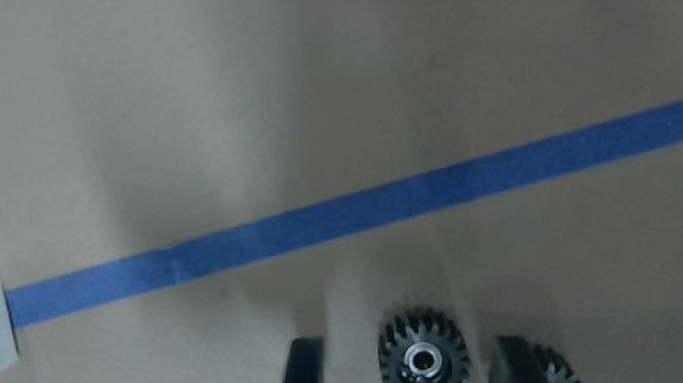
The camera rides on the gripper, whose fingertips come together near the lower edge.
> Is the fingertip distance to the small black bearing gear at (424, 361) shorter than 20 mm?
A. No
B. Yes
B
